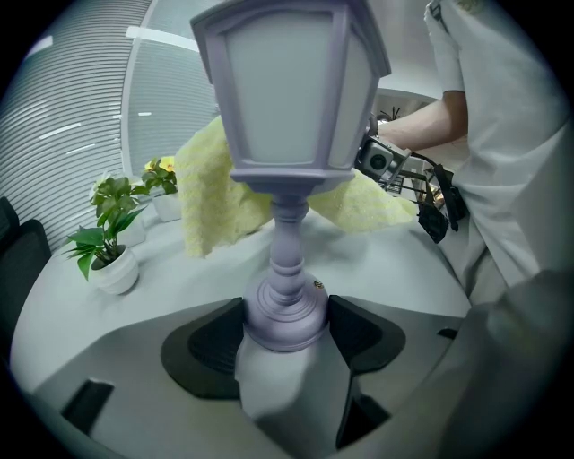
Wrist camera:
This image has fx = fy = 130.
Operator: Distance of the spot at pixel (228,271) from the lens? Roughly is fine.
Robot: About 15 cm.
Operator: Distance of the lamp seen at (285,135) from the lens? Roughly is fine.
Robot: About 3 cm.
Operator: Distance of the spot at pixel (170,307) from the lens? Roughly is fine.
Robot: About 10 cm.
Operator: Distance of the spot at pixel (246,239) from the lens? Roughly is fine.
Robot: About 22 cm.
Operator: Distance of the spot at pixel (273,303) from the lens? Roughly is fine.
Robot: About 9 cm.
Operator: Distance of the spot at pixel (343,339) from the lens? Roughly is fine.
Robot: About 7 cm.
